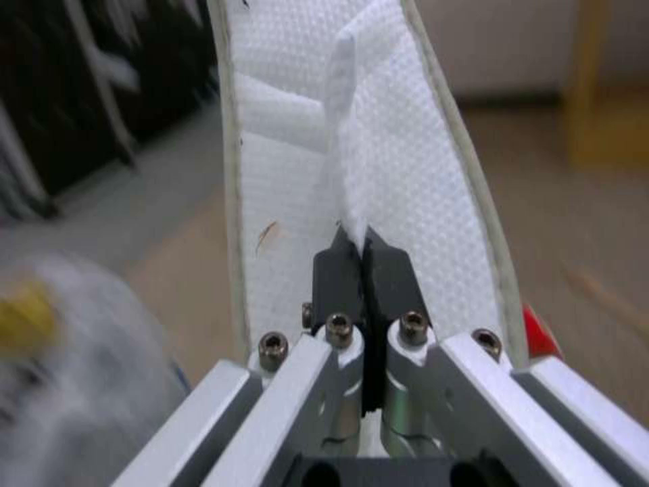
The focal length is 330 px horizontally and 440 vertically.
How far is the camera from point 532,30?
1068 millimetres

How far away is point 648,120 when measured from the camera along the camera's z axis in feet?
2.756

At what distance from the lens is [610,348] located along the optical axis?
543 mm

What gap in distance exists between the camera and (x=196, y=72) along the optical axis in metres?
2.217

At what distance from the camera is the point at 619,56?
0.896m

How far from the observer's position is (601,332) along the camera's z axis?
55.9 cm
